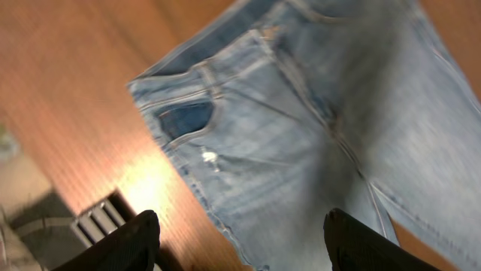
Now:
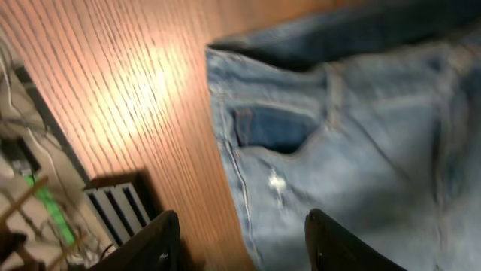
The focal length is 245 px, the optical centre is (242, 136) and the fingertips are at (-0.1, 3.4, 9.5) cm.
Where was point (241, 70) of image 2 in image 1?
[150, 86]
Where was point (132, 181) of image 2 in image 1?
[107, 198]
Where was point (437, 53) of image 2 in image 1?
[251, 36]
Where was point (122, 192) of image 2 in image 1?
[101, 210]
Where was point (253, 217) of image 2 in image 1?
[205, 192]
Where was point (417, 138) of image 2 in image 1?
[276, 86]
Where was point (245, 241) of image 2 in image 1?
[212, 221]
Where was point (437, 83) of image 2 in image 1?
[263, 50]
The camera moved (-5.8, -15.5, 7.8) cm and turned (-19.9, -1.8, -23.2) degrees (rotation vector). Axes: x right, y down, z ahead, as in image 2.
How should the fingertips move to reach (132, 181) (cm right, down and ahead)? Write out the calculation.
Same point in image 1: (107, 198)
Lens distortion: small
Corrected for the turn = (107, 198) rotated by (19.9, 1.8, 23.2) degrees = (119, 57)
Parallax in y = 57 - 181 = -124 px
Pixels from centre = 57 - 136 = -79 px
Depth = (focal length × move down - pixels from centre × move ahead) / parallax = (245 × (-15.5) - (-79) × 7.8) / (-124) = (-3797.5 - (-616.2)) / (-124) = -3181.3 / (-124) = 25.7 cm
Right of the camera = (x - centre x) × depth / focal length = (132 - 242) × 25.7 / 245 = -11.5 cm
Down from the camera = (y - centre y) × depth / focal length = (181 - 136) × 25.7 / 245 = 4.7 cm
Offset = (right, down, depth) - fingertips = (-11.5, 4.7, 25.7) - (-0.1, 3.4, 9.5) = (-11.4, 1.3, 16.2) cm
Would closing now pinch that exact spot? no
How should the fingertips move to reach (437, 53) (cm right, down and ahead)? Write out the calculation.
Same point in image 1: (251, 36)
Lens distortion: small
Corrected for the turn = (251, 36) rotated by (19.9, 1.8, 23.2) degrees = (330, -66)
Parallax in y = -66 - 53 = -119 px
Pixels from centre = -66 - 136 = -202 px
Depth = (focal length × move down - pixels from centre × move ahead) / parallax = (245 × (-15.5) - (-202) × 7.8) / (-119) = (-3797.5 - (-1575.6)) / (-119) = -2221.9 / (-119) = 18.7 cm
Right of the camera ≈ 15.1 cm
Down from the camera ≈ -6.4 cm
Offset = (right, down, depth) - fingertips = (15.1, -6.4, 18.7) - (-0.1, 3.4, 9.5) = (15.2, -9.8, 9.2) cm
Would closing now pinch that exact spot? no
